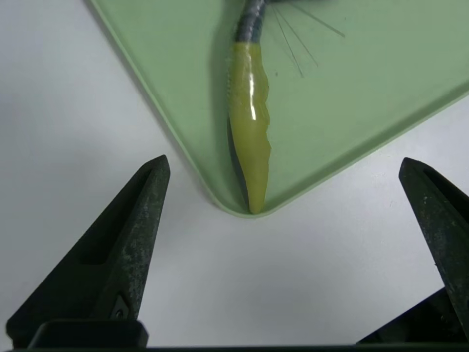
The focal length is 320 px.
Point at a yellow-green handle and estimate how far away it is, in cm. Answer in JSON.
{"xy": [248, 127], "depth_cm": 21.0}
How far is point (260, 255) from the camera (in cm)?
25.1
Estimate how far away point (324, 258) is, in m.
0.258
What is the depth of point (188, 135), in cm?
23.3
